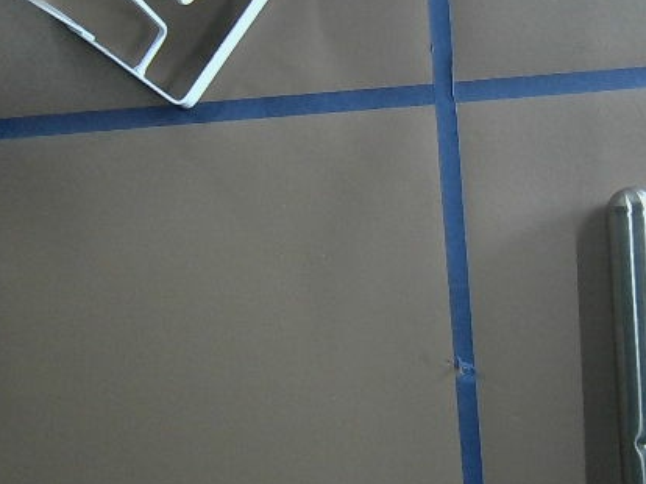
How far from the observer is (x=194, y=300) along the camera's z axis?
0.355 m

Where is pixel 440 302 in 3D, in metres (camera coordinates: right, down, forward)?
(0.057, 0.029, 0.345)

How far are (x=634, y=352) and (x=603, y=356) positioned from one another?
15mm

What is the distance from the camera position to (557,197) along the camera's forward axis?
1.113 feet

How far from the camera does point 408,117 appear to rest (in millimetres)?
345

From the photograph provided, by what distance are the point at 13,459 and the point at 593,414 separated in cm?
28.4

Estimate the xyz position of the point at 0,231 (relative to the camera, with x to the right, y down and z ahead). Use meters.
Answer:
(-0.153, -0.005, 0.361)

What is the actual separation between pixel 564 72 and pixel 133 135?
8.10 inches

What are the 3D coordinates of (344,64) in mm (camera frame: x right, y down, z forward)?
(10, -83, 346)

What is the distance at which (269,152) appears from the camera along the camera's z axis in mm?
350

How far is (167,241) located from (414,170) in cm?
12.2

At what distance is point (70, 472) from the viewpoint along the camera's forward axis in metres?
0.362

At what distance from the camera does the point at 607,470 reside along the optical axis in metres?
0.340

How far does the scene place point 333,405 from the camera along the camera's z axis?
1.152ft

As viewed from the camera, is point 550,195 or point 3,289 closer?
point 550,195

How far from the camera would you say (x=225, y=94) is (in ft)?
1.152

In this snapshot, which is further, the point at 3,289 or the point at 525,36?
the point at 3,289

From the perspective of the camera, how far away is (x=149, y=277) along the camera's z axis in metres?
0.356

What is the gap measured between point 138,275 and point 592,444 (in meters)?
0.234

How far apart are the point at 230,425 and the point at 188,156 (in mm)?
131
